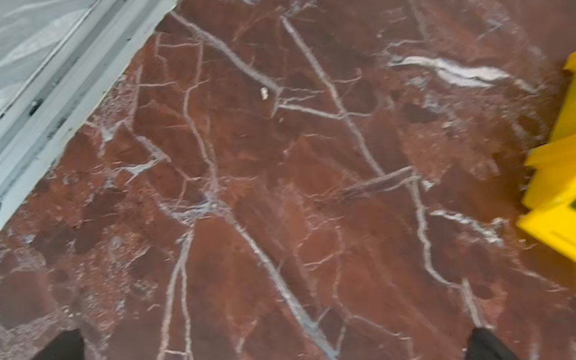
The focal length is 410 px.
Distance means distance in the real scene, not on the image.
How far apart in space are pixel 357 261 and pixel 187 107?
0.162 metres

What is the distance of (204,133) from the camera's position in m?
0.300

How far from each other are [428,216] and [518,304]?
3.26 inches

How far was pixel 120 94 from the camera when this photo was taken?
11.69 inches

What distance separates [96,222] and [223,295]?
0.099 m

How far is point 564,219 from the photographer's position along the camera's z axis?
278mm

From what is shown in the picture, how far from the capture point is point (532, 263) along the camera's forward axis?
0.316 metres

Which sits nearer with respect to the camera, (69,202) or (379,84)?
(69,202)

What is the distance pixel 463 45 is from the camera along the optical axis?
335 millimetres

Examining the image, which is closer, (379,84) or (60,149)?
(60,149)

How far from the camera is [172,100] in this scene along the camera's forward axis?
0.988 feet

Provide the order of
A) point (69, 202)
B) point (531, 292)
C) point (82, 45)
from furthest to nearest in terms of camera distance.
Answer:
1. point (82, 45)
2. point (531, 292)
3. point (69, 202)

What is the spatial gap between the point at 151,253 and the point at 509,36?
0.327 m

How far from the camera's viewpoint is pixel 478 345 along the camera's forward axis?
0.096 metres

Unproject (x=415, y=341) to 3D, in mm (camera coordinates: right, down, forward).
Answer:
(86, 100, 298)

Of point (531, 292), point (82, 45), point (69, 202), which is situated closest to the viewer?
point (69, 202)

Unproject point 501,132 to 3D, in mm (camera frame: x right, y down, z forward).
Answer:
(168, -37, 328)

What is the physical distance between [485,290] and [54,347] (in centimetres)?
29.2

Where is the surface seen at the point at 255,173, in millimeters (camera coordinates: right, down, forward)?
(-24, -6, 301)

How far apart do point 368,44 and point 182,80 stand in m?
0.150

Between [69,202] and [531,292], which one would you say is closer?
[69,202]

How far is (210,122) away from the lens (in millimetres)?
302

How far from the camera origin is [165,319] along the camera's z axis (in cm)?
28.1
